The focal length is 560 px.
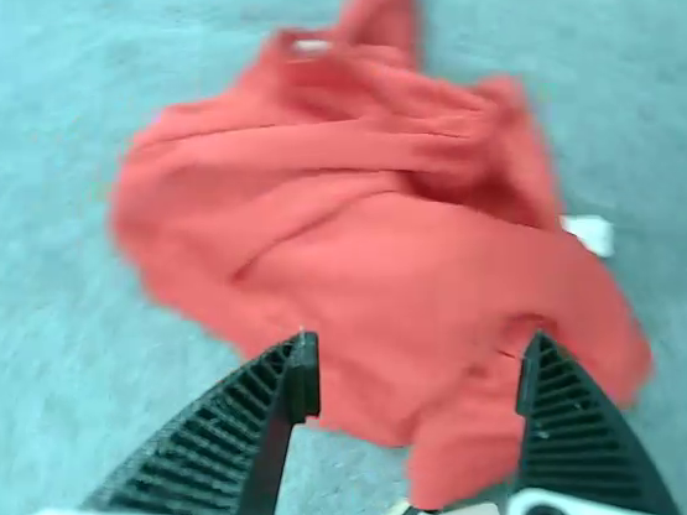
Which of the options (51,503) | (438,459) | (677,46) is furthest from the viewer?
(51,503)

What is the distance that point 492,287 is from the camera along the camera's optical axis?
0.678 ft

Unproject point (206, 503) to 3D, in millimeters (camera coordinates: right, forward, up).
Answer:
(-20, 84, -36)

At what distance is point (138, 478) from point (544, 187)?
8.55 inches

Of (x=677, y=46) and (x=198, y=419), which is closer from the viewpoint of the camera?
(x=198, y=419)

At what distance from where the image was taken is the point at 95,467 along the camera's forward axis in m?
0.294

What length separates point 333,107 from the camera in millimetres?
263

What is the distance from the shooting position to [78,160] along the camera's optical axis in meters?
0.295

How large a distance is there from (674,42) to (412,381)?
19.1 cm

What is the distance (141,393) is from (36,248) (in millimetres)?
95

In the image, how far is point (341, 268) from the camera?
22.0 cm

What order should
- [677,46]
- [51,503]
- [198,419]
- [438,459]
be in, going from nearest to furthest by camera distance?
[198,419]
[438,459]
[677,46]
[51,503]

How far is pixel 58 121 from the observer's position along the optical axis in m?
0.296

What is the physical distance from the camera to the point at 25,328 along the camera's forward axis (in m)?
0.300

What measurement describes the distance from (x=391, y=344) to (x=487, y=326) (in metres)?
0.036

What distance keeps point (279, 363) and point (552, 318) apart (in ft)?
0.397

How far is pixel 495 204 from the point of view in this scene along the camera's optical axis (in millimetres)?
255

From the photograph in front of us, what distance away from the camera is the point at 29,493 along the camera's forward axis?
30.0 cm

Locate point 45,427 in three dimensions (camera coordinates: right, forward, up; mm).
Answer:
(-157, 299, -89)

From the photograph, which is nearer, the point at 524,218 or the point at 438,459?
the point at 438,459

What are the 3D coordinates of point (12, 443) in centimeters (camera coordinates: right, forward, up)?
(-17.6, 30.2, -9.9)

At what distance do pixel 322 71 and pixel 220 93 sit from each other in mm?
56

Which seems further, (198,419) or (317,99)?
(317,99)
